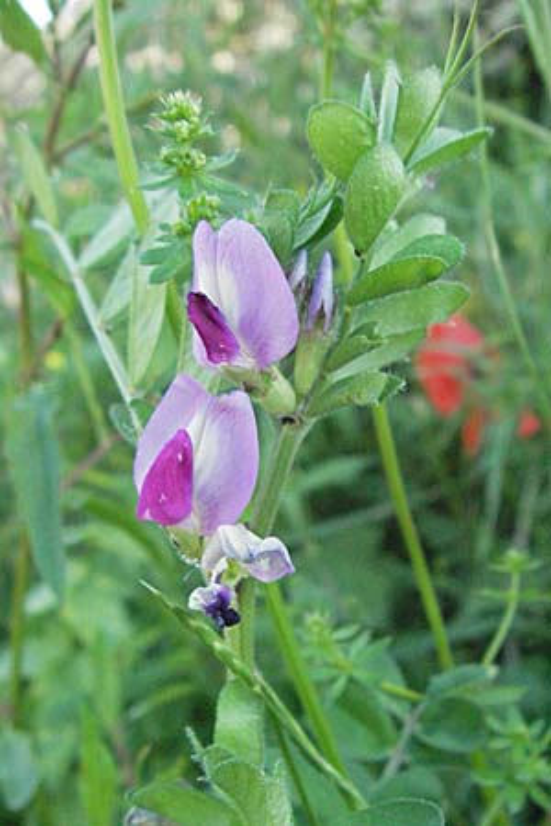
Operator: What would the flower bud @ (x=314, y=329) measure tip to tip in millimeters? No need to be exact. Tell me briefly.
Robot: About 20 millimetres, I think.
Operator: Roughly how long would you say the green leaflet @ (x=37, y=481) is in millimeters? No need to be exact. Tell me briefly.
Robot: close to 41 millimetres
Operator: Can the hand, opened 40 millimetres, get around the purple vetch flower @ (x=197, y=457)?
Robot: yes
